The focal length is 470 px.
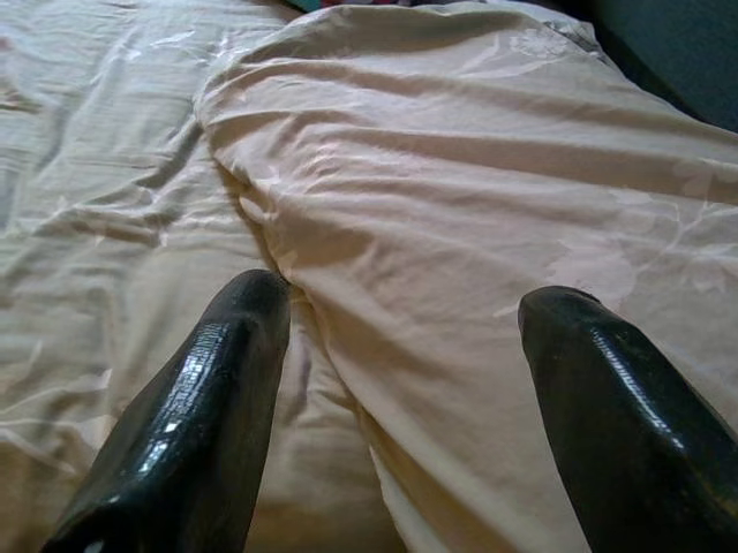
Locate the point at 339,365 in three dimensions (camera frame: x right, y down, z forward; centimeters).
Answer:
(-2.1, 6.0, 31.3)

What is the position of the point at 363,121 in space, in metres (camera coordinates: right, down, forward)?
(-0.006, -0.130, 0.391)

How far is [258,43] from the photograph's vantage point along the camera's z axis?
492 millimetres

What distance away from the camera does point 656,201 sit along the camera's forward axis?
0.309m

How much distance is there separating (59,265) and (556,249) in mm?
394

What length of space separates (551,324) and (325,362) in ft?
0.893

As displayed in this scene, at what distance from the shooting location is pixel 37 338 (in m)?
0.343

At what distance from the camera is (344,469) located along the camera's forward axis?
307 mm

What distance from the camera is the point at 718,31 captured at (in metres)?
0.563

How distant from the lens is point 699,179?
1.029 ft

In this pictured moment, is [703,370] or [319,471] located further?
[319,471]

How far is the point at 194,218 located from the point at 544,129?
327 mm

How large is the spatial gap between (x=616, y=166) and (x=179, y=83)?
558mm

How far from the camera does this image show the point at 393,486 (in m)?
0.266

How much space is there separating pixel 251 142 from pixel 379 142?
123 millimetres

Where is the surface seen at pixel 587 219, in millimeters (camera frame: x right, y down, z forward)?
(140, -37, 301)

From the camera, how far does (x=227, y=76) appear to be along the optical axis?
1.575ft

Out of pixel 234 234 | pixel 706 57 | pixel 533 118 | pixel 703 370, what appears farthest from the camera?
pixel 706 57

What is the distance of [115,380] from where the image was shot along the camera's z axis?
325 mm

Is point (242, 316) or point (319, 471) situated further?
point (319, 471)

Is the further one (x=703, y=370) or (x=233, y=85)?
(x=233, y=85)

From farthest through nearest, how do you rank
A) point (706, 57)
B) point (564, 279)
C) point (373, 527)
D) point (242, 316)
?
point (706, 57) → point (373, 527) → point (564, 279) → point (242, 316)

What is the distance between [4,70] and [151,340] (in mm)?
521
